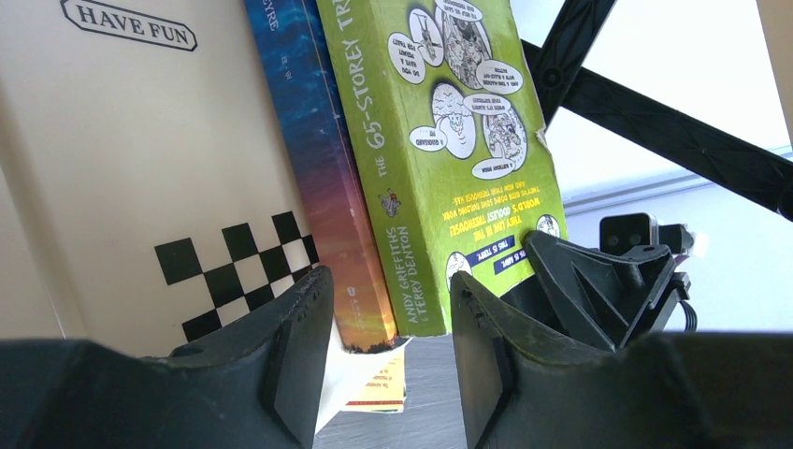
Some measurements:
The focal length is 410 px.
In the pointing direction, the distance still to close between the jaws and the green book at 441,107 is 7.2 centimeters.
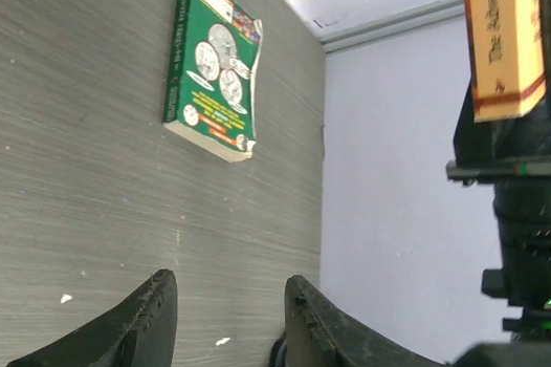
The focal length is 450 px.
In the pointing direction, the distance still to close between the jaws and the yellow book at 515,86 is 7.7 centimeters.
